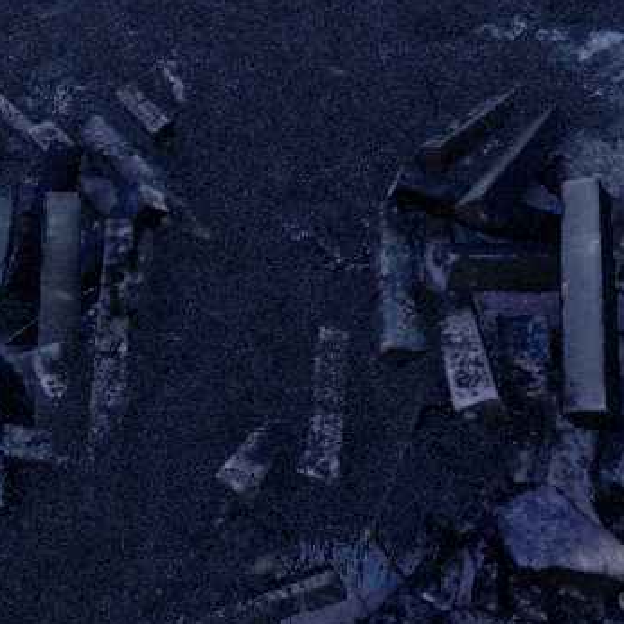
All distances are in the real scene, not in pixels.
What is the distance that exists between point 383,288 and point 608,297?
3.48 feet

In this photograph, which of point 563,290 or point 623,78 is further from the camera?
point 623,78

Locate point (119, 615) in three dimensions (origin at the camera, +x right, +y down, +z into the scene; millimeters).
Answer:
(-746, 1155, 2541)

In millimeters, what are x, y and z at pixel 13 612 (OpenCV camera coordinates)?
(-1188, 1165, 2617)

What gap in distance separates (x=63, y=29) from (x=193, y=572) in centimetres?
652

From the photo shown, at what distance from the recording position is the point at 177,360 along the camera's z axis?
3.05m

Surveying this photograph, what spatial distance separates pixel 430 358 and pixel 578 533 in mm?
869

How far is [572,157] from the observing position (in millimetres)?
3552

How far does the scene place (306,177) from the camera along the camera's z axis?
3635 mm

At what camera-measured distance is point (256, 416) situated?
2731mm

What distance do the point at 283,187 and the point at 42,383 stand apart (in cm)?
182

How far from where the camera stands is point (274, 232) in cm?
354

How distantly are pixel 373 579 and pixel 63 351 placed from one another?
2.04 metres

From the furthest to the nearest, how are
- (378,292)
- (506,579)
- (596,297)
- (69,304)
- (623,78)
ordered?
(623,78) → (69,304) → (378,292) → (596,297) → (506,579)

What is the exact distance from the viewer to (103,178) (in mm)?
4294

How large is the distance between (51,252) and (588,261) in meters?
3.06

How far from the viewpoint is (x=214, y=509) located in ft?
9.03

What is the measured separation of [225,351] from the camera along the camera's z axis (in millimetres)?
3077

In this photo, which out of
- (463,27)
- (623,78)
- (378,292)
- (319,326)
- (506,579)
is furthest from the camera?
(463,27)

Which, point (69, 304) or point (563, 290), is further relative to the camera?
point (69, 304)

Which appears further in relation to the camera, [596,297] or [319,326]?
[319,326]

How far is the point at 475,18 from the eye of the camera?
478 centimetres

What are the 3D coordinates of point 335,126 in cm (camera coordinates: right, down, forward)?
(16, -127, 376)
